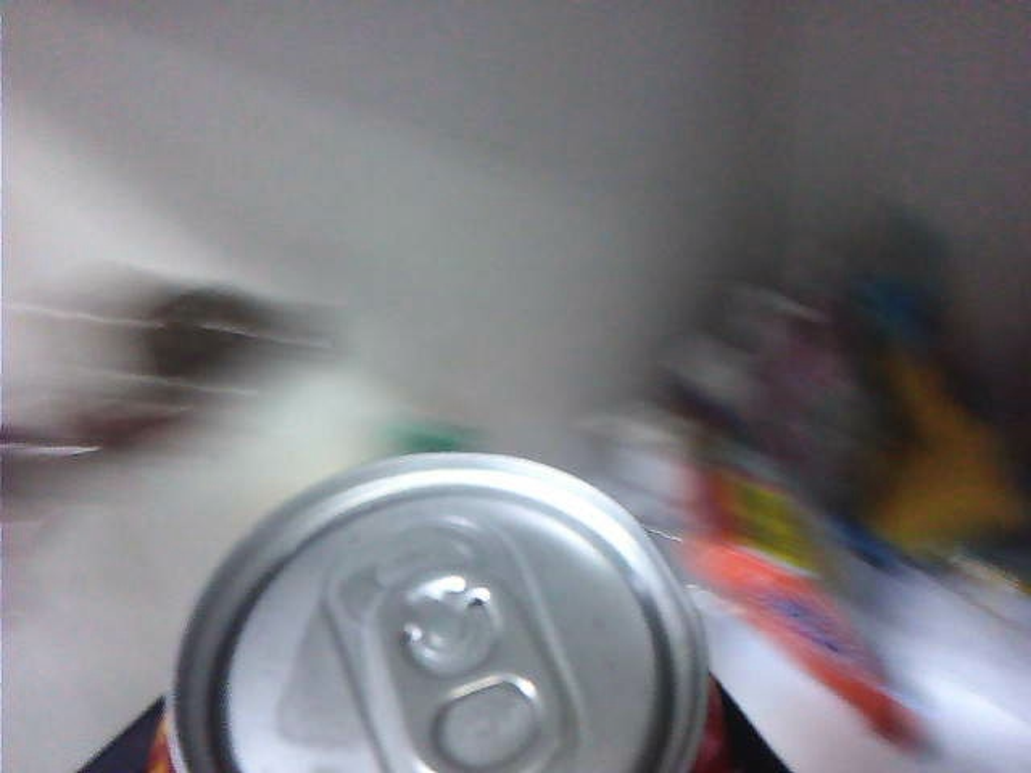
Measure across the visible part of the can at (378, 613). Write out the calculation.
Actual size ~ 5.7 cm
Edges: (194, 613), (695, 613)
Apparent size = 695 - 194 = 501 px
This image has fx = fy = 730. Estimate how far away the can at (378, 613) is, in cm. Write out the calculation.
Distance from the camera = focal length * actual size / apparent size = 730 * 5.7 / 501 = 8.3 cm
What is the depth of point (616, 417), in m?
0.450
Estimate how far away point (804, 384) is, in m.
0.490
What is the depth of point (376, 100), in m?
0.253
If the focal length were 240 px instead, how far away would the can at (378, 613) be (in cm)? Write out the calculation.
Distance from the camera = focal length * actual size / apparent size = 240 * 5.7 / 501 = 2.7 cm
